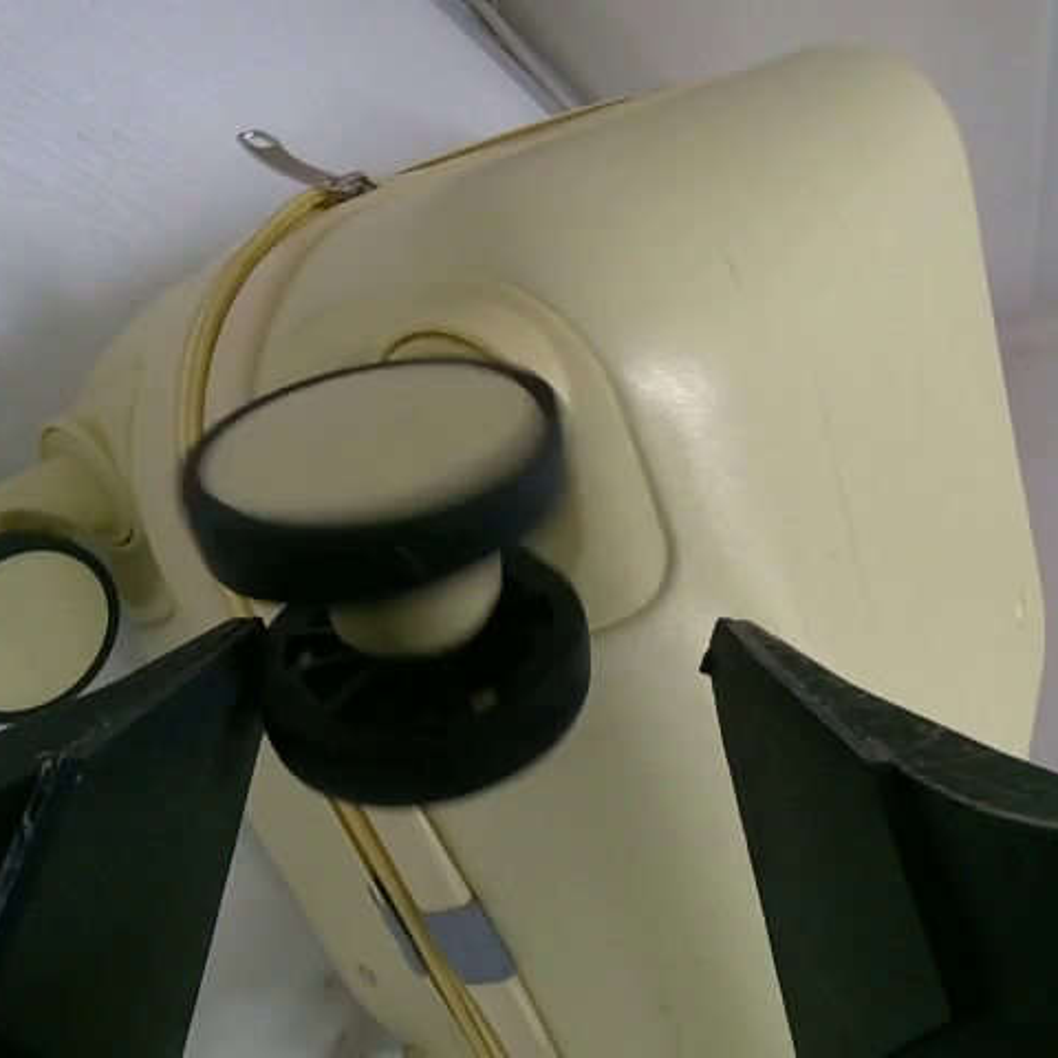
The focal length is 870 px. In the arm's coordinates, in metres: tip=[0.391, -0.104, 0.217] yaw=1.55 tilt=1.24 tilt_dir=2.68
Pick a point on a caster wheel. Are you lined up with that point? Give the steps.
Caster wheel: at (12, 629)
Going straight down, the gripper lands at: (490, 635)
Offset right in the picture ≈ -0.017 m
Offset up in the picture ≈ 0.006 m
Picture right, in the arm's axes = (cos(yaw), sin(yaw)) = (cos(1.55), sin(1.55)) = (0.021, 1.000)
Picture up, in the arm's axes = (-sin(yaw), cos(yaw)) = (-1.000, 0.021)
Move = offset right × picture right + offset up × picture up = -0.017 × (0.021, 1.000) + 0.006 × (-1.000, 0.021) = (-0.006, -0.017) m
Target = tip + move = (0.391, -0.104) + (-0.006, -0.017) = (0.385, -0.121) m
Length of the move = √((-0.006)² + (-0.017)²) = 0.018 m
Lined up (within 0.02 m)? 0.018 < 0.02, so yes
